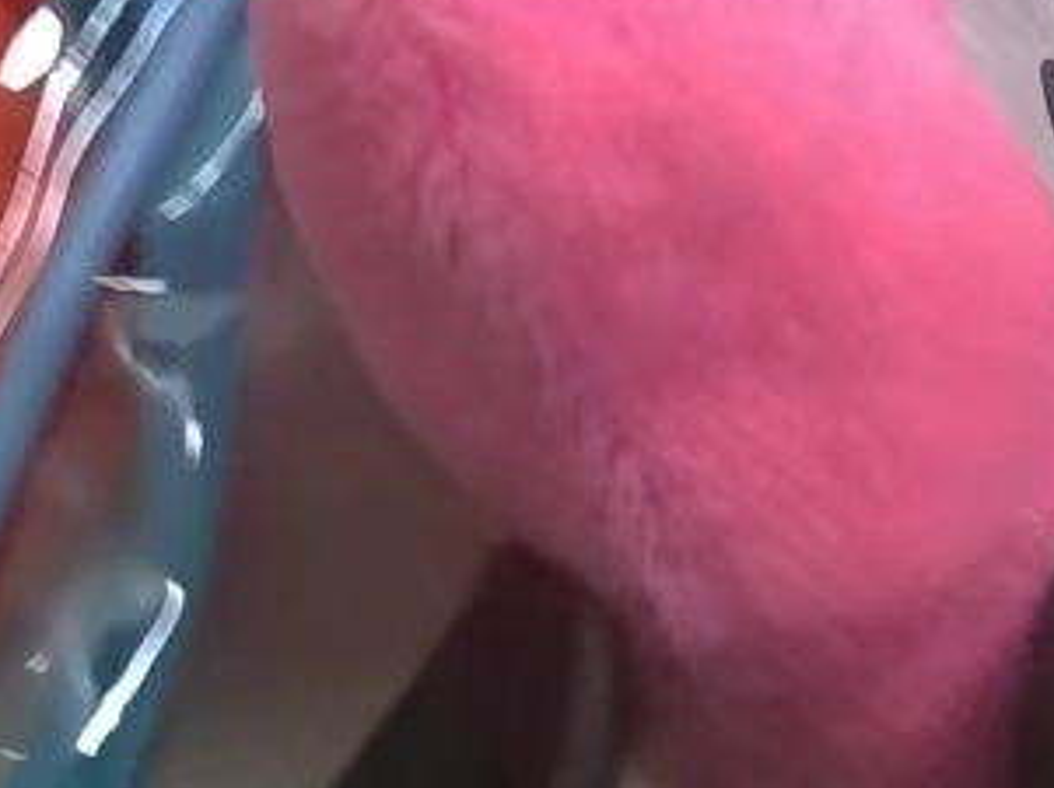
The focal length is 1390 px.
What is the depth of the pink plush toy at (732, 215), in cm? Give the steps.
Physical size ≈ 3.9 cm
Opposite edges: (354, 344), (1008, 122)
Apparent size = √((1008 - 354)² + (344 - 122)²) = 691 px
Distance = focal length · physical size / apparent size = 1390 · 3.9 / 691 = 7.8 cm
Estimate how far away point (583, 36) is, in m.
0.069
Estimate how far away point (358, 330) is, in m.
0.077
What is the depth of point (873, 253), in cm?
7.3
